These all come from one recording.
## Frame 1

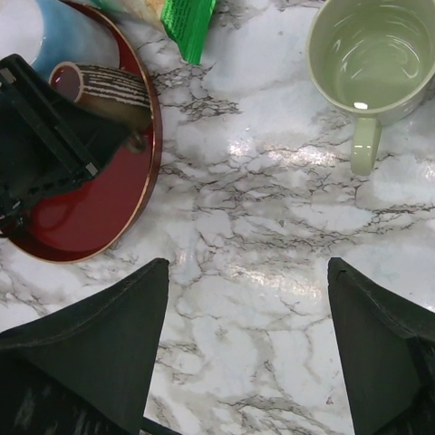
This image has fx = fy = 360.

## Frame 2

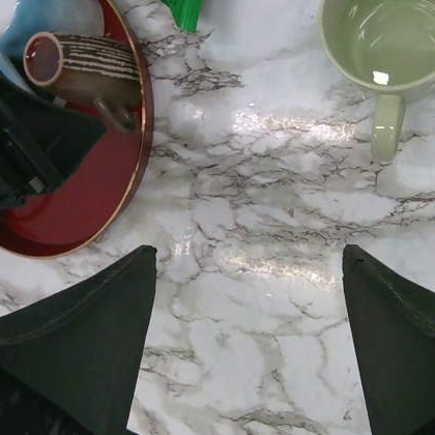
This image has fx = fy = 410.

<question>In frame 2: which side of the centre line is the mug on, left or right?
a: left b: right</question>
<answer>b: right</answer>
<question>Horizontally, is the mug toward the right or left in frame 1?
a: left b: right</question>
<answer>b: right</answer>
